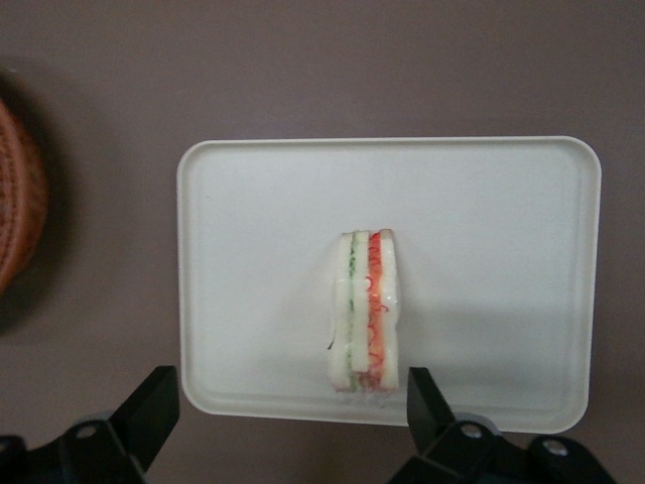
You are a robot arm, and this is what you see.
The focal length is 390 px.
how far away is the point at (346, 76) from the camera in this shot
35.9 cm
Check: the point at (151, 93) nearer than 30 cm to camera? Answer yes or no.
no
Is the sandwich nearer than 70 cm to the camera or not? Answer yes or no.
yes
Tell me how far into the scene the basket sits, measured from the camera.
34.1 cm
